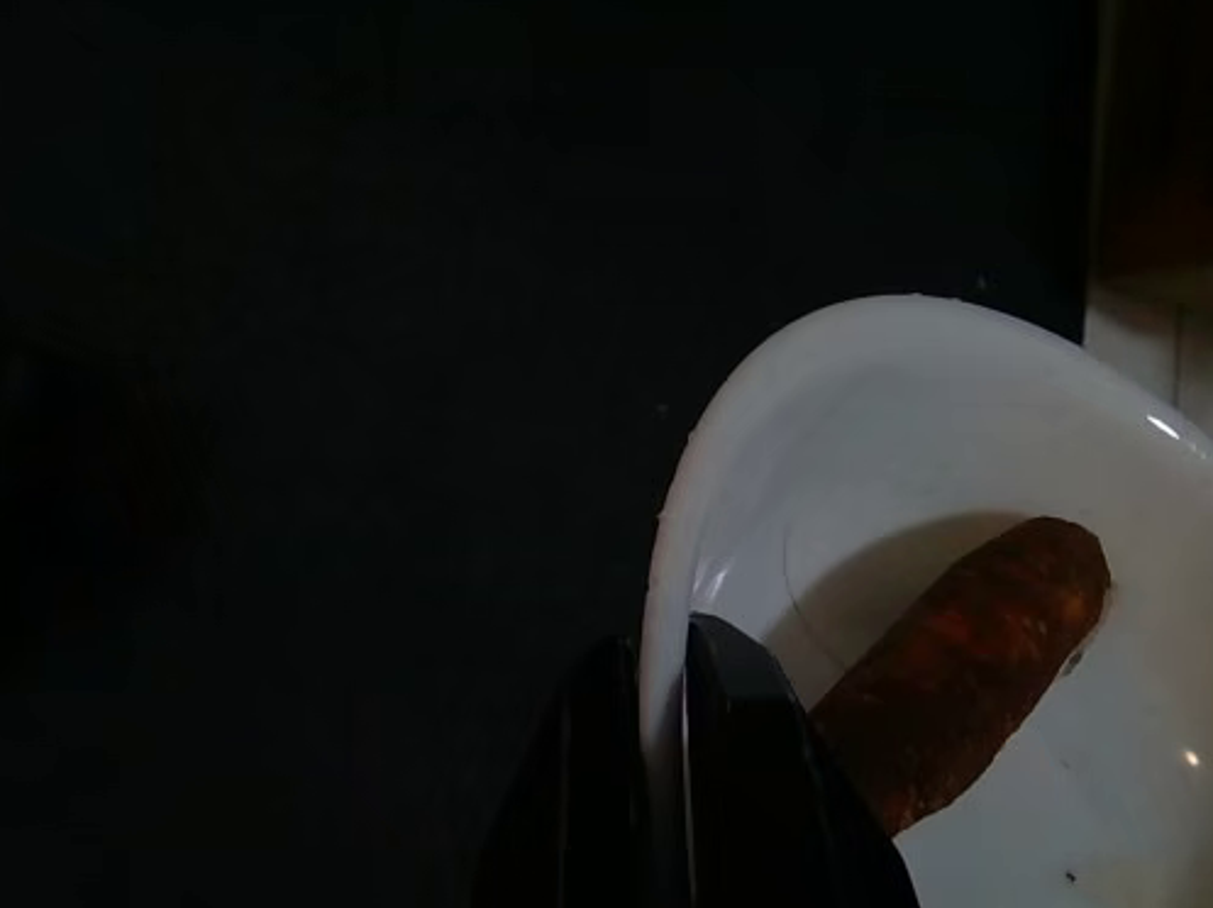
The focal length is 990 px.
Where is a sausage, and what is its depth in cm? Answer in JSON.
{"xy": [965, 670], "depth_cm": 13.8}
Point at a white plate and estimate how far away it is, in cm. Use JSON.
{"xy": [1060, 887], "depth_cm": 15.6}
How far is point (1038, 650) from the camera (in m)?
0.15
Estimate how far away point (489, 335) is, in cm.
59.8
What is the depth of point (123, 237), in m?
0.53
